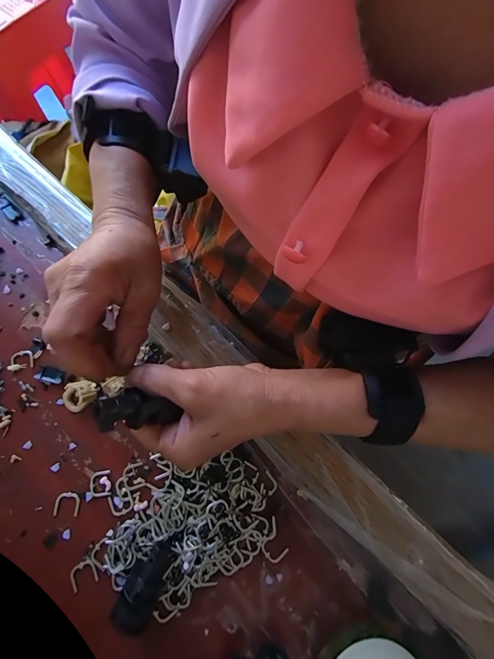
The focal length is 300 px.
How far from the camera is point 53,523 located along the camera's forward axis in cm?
23.7

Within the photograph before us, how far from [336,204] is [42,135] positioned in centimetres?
89.1

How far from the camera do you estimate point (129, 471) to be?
24.8 centimetres

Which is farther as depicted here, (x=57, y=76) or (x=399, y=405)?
(x=57, y=76)

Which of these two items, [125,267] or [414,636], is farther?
[414,636]

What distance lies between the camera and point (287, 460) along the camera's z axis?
0.789 ft

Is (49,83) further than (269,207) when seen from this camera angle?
Yes

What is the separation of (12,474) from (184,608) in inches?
6.77

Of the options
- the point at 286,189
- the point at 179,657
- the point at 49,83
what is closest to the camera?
the point at 286,189

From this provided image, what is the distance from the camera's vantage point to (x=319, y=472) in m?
0.239

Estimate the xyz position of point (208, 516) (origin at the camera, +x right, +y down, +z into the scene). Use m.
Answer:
(-0.030, 0.146, 0.235)

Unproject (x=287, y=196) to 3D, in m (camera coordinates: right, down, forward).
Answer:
(0.019, -0.063, 0.143)

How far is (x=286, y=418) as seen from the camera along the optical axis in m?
0.179

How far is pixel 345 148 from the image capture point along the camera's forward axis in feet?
0.411

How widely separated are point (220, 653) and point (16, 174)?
45.1cm

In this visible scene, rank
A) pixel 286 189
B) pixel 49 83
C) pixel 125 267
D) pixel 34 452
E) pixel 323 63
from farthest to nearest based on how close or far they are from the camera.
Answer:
pixel 49 83, pixel 34 452, pixel 125 267, pixel 286 189, pixel 323 63

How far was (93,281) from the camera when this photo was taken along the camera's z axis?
6.38 inches

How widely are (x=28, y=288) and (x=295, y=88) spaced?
289mm

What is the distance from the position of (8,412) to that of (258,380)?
227 mm

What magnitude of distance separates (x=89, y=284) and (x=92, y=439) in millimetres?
155

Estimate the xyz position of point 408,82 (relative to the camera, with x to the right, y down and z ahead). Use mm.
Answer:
(65, -98, 120)

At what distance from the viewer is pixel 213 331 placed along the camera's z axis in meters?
0.270

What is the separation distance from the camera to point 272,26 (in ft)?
0.344
